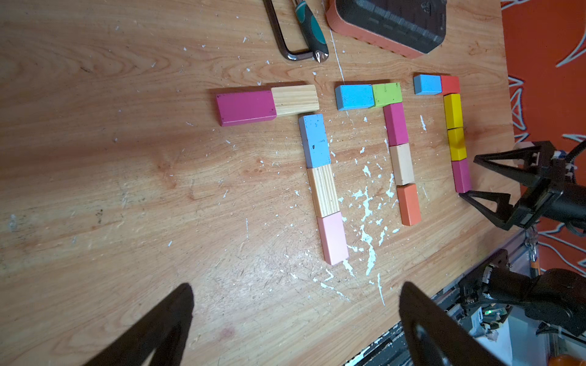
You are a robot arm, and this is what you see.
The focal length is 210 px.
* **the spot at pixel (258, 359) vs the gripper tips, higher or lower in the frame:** lower
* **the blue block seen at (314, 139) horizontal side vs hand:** right
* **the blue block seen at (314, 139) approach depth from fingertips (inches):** 7.2
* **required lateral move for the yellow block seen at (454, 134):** right
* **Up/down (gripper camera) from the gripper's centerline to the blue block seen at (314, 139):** up
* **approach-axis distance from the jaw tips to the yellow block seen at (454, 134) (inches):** 12.8
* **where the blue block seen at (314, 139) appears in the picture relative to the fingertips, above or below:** above
